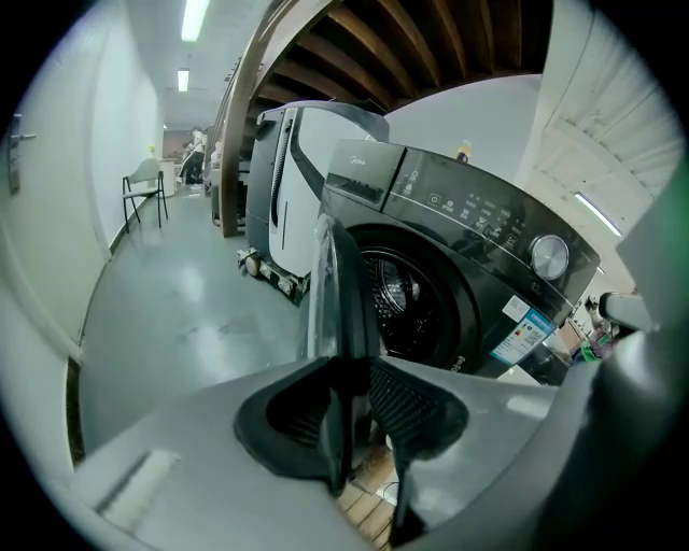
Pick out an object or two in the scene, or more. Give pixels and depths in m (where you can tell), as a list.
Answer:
- white appliance [290,182]: 0.614 m
- door [342,290]
- drum [405,297]: 0.333 m

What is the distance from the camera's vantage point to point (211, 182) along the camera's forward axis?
1.21 meters

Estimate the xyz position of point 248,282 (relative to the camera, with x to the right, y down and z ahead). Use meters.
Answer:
(-0.646, 0.035, 0.978)

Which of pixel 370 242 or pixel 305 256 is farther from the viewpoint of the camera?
pixel 305 256

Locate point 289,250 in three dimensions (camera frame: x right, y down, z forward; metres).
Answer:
(-0.276, -0.131, 0.756)

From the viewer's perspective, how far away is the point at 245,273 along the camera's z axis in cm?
103.1

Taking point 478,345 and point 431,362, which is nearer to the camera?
point 478,345

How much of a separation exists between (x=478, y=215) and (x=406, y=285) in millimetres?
185

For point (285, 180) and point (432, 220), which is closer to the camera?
point (432, 220)

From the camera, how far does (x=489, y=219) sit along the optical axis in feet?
0.60

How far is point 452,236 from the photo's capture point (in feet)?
0.74

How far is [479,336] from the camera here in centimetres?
23.0

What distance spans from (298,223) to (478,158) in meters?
0.78

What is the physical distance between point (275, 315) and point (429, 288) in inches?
32.24

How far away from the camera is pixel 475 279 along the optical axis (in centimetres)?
21.8

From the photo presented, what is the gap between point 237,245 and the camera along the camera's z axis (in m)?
1.25

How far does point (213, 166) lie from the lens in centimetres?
114.3

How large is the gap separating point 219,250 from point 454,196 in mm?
1542
